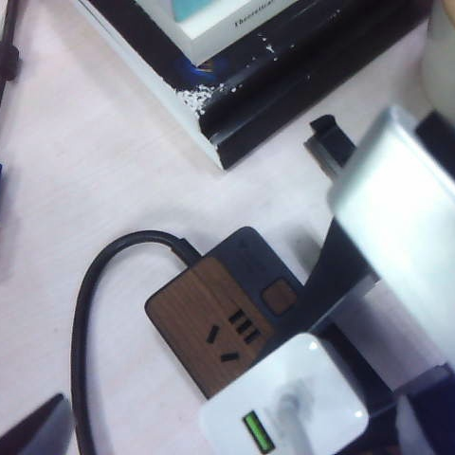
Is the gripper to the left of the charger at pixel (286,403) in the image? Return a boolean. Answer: true
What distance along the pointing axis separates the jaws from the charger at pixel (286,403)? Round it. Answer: 3 centimeters
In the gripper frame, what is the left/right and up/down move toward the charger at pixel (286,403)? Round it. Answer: 1 centimeter right, then 4 centimeters down
